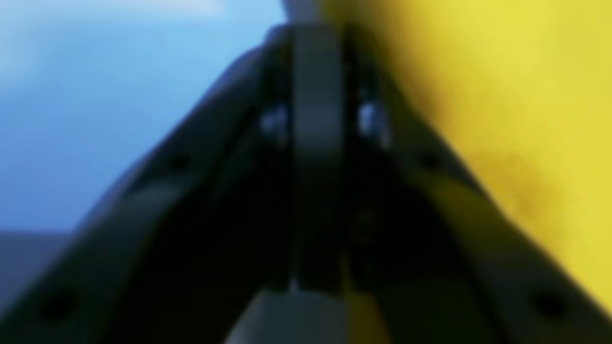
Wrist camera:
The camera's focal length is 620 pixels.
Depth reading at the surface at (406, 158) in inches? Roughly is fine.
3 in
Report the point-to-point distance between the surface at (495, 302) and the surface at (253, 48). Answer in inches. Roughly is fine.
3 in
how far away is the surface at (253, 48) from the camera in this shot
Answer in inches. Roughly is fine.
5 in
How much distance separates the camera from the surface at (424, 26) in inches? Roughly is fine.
5 in
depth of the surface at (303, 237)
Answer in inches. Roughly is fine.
4 in
